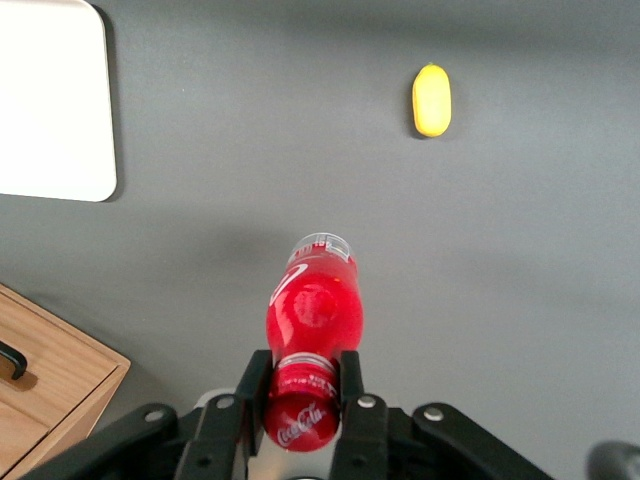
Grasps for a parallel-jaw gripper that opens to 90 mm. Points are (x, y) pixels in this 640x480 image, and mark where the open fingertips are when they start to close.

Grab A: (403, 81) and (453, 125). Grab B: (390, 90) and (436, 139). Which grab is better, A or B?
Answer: A

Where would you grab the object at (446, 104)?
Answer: [[403, 104], [452, 99]]

